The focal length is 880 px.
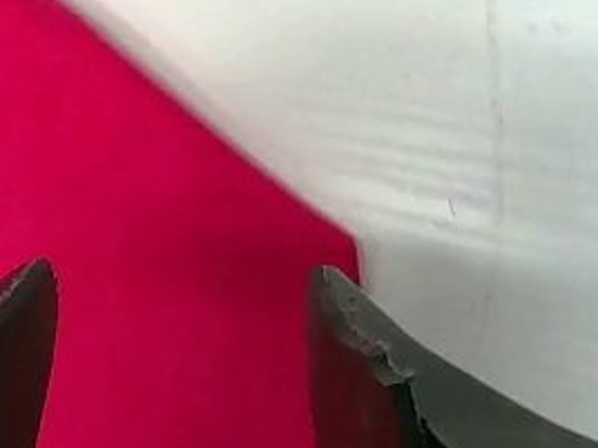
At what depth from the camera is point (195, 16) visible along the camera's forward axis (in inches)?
8.53

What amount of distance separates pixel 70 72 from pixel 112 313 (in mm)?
63

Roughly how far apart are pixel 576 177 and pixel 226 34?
0.09m

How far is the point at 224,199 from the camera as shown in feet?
0.70

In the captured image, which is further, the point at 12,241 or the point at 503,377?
the point at 12,241

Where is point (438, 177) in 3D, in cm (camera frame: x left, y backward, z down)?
(-3.1, -20.1, -1.1)

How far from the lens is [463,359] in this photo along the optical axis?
7.89 inches

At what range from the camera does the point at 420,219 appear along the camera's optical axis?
0.20 metres

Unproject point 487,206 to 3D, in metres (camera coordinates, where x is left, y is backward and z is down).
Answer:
(-0.041, -0.199, -0.004)

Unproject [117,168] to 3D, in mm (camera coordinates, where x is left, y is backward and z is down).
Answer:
(47, -220, -14)

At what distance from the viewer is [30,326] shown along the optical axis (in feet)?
0.41

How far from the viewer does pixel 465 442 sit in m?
0.08

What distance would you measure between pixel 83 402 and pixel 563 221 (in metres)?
0.12

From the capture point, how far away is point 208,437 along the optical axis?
0.698 feet

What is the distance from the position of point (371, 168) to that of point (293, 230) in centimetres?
2.3

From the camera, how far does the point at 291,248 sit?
0.683 feet

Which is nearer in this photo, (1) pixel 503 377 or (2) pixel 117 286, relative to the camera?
(1) pixel 503 377

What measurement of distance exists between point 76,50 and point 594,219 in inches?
5.18

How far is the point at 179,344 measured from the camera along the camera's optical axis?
8.47 inches

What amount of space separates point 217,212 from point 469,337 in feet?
0.21
